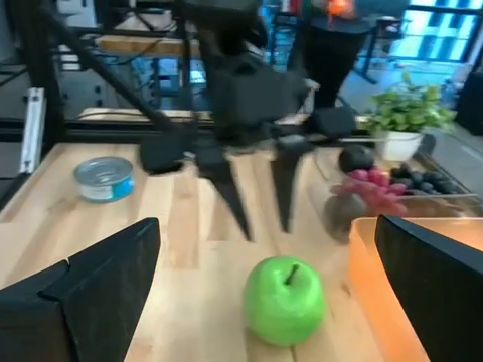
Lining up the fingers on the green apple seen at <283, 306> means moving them 2 centimetres to the right and 15 centimetres down.
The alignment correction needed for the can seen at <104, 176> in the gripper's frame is 22 centimetres to the left and 11 centimetres down.
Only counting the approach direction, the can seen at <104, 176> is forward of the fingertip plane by 36 centimetres.
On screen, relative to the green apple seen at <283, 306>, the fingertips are higher.
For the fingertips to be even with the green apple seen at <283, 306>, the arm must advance 13 centimetres.
